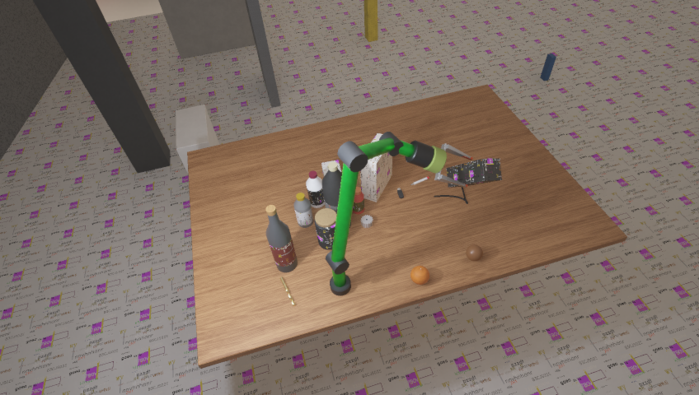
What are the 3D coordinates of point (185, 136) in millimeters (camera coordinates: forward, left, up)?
(2571, 989, 371)

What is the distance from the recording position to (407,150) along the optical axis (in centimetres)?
129.5

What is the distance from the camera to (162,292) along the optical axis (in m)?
2.42

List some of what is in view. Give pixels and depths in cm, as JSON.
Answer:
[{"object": "bottle", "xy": [303, 211], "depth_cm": 153.0}, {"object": "jar", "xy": [326, 227], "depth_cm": 143.2}, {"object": "ball", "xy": [474, 253], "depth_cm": 142.7}]

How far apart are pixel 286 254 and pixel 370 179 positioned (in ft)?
1.40

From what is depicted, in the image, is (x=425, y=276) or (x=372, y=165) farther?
(x=372, y=165)

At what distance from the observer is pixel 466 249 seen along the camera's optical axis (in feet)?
4.77

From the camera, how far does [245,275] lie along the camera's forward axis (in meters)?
1.48

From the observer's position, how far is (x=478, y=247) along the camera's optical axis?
1438mm

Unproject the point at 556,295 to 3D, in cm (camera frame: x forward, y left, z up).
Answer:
(227.3, -110.8, -52.7)

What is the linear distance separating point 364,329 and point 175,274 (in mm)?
1163

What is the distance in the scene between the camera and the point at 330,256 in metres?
1.30

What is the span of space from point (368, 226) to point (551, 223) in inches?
26.32

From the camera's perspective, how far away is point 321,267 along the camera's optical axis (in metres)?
1.48

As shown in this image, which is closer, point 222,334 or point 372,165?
point 222,334

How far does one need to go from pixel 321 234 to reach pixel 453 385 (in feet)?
3.61

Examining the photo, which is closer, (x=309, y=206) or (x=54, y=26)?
(x=309, y=206)

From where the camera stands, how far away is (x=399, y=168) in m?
1.79
